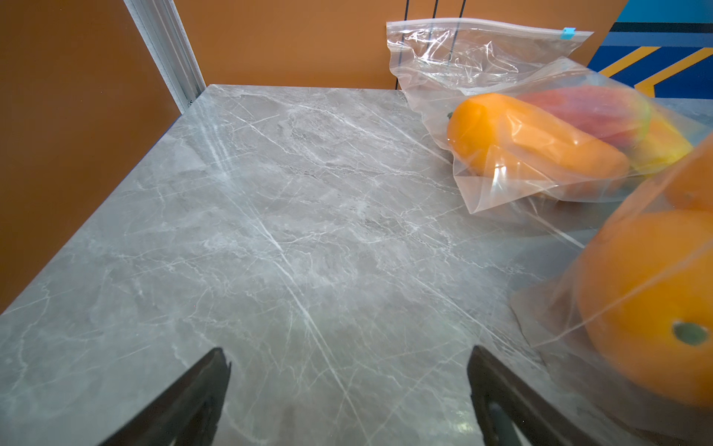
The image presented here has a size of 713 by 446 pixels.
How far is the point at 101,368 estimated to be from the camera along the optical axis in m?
0.156

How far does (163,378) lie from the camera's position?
0.501 feet

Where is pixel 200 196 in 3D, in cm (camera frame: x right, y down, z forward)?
(-14.7, -2.0, 24.8)

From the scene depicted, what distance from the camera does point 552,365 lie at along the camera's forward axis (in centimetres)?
15.5

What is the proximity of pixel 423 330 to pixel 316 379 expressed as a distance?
0.075m

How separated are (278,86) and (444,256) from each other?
0.347m

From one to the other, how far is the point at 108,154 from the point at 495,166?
1.352ft

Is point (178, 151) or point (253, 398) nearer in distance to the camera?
point (253, 398)

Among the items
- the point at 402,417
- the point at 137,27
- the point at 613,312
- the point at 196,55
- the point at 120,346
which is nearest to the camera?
the point at 613,312

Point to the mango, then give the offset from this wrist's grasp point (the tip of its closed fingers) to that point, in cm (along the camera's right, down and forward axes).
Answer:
(586, 112), offset (21.4, -14.0, 12.9)

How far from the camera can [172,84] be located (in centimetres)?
38.3

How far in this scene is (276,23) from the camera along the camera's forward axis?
0.352 meters

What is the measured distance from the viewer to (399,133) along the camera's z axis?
12.28 inches

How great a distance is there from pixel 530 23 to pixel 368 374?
17.59 inches

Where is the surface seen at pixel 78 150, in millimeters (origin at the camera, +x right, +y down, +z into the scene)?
(-284, -67, 262)

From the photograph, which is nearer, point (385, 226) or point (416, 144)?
point (385, 226)

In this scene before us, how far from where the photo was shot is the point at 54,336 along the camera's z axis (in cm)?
16.8

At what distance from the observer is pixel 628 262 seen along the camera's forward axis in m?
0.107
